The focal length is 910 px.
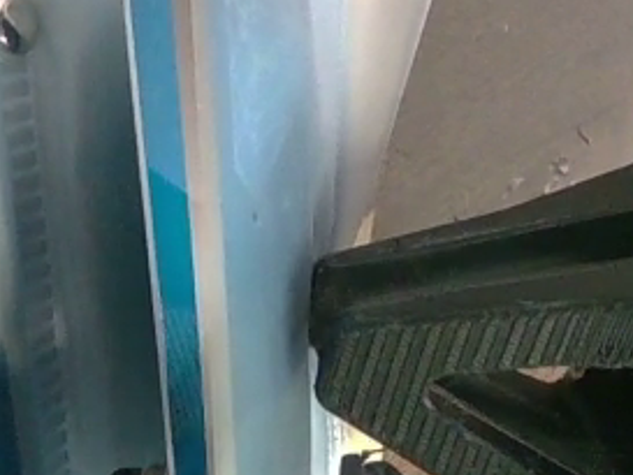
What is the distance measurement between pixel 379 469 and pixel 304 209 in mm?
46

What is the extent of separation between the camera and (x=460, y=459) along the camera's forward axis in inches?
5.16

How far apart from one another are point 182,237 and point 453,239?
0.06m

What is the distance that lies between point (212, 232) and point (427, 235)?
5.2 cm

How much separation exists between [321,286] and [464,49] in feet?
0.34

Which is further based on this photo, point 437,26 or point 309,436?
point 437,26

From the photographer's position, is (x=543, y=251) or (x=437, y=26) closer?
(x=543, y=251)

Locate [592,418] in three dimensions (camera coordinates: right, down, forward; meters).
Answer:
(0.047, 0.031, 0.160)

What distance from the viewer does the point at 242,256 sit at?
10.9cm

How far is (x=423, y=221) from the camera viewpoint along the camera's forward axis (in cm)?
20.1

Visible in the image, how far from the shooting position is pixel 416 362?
0.13 m

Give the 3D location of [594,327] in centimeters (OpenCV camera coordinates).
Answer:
(3.6, 1.1, 12.0)

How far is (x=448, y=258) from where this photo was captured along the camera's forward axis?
14.1cm

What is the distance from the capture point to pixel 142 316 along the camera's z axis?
10.1 cm

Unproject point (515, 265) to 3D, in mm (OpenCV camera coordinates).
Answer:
(31, 4, 144)

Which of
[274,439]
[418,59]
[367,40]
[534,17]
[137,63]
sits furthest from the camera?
[534,17]

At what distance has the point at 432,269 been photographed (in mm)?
141

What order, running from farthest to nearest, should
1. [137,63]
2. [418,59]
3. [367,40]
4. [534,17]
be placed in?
1. [534,17]
2. [418,59]
3. [367,40]
4. [137,63]

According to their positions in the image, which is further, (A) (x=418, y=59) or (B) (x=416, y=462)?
(A) (x=418, y=59)

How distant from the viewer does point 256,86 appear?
110mm

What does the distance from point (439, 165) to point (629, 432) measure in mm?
75

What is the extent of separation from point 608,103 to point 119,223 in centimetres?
29.1

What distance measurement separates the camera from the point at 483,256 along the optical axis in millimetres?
142
